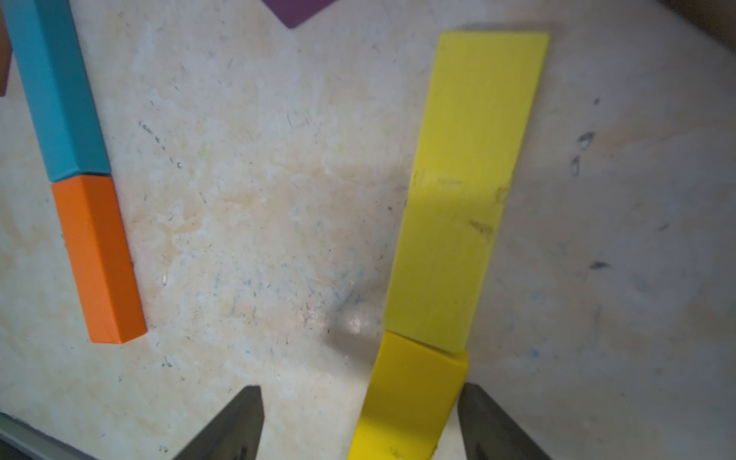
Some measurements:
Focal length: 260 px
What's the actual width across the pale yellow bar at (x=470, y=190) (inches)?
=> 1.1 inches
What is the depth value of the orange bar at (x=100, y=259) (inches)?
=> 5.4 inches
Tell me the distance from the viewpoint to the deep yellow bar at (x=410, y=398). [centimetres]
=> 8.9 centimetres
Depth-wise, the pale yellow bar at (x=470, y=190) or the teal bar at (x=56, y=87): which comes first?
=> the pale yellow bar
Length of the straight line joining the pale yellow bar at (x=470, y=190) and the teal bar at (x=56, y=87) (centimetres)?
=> 19.8 centimetres
